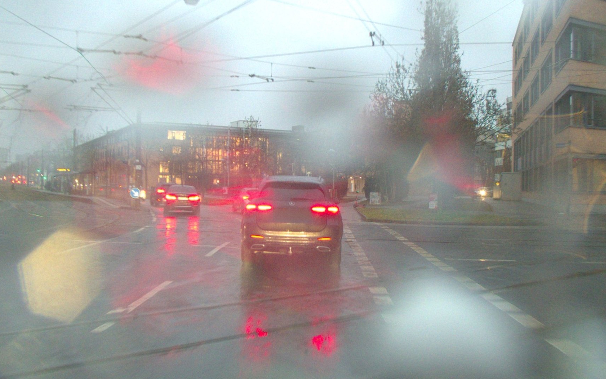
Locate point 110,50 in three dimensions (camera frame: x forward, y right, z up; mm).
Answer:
(18217, -6212, 4276)

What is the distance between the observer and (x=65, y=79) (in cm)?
2373

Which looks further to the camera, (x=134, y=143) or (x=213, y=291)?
(x=134, y=143)

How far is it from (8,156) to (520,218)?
2443 cm

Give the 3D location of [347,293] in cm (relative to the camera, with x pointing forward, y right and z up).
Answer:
(951, 74, -165)

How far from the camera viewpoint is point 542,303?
7.35m

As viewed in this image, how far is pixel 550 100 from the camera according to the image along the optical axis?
38.8 meters

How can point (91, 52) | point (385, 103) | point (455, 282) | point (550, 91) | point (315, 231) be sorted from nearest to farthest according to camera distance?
point (455, 282) < point (315, 231) < point (91, 52) < point (385, 103) < point (550, 91)

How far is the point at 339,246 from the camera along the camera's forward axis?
9.57 metres

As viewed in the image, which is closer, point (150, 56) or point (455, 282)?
point (455, 282)

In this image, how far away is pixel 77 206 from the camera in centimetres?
3354

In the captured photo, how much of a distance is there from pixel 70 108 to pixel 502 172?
4607 centimetres

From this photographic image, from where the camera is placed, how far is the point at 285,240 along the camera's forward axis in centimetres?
960

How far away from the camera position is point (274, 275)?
31.3 feet

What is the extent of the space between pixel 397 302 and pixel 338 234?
2.21 meters

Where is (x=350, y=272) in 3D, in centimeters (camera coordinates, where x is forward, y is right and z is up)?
(955, 80, -132)

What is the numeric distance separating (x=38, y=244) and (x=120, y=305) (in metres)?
7.90

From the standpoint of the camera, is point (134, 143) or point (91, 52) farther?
point (134, 143)

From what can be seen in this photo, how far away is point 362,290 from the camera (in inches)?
373

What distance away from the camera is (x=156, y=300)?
733 centimetres

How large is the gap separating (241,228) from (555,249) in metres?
8.43

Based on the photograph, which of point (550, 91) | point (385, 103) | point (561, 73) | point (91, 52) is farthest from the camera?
point (550, 91)

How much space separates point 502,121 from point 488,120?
243 centimetres
